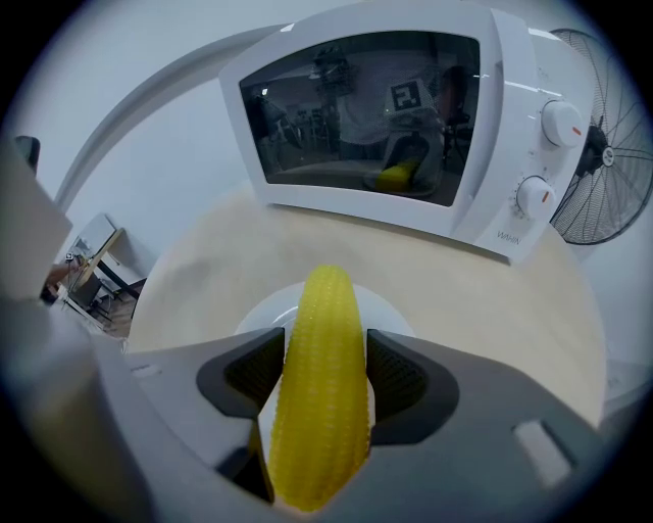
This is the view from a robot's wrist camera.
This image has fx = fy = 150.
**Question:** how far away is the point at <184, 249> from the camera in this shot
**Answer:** 0.240 metres.

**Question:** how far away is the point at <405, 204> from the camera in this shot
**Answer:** 0.164 metres.

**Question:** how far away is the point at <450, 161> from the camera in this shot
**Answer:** 0.112 metres.

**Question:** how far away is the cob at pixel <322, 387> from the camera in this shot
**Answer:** 0.061 metres.

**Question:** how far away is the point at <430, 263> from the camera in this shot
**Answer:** 0.158 metres.

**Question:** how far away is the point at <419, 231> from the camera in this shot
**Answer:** 0.192 metres.

